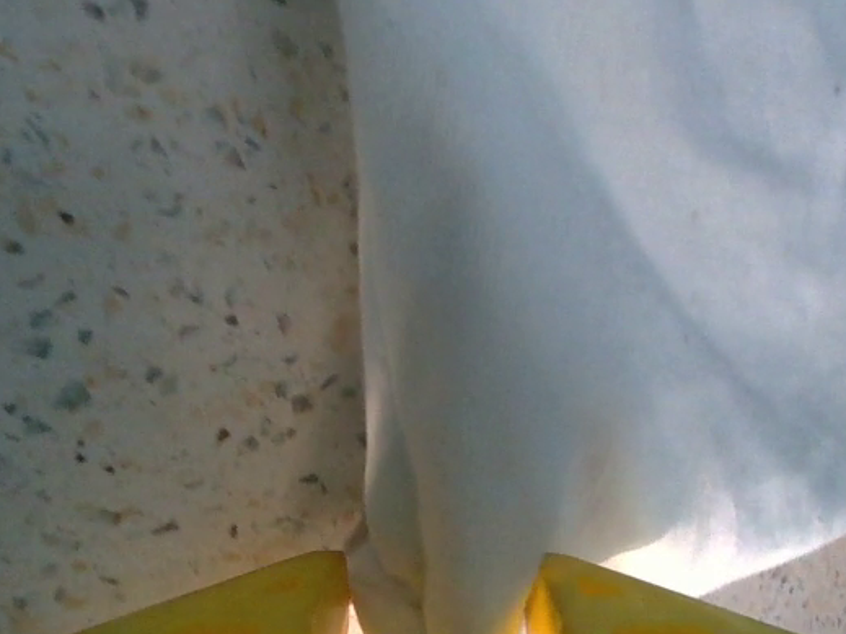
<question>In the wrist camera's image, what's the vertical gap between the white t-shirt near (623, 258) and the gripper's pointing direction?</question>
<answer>Offset is 3.6 cm up.</answer>
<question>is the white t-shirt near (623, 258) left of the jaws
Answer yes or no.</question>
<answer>no</answer>
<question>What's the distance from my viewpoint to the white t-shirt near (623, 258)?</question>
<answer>Approximately 11.4 cm.</answer>
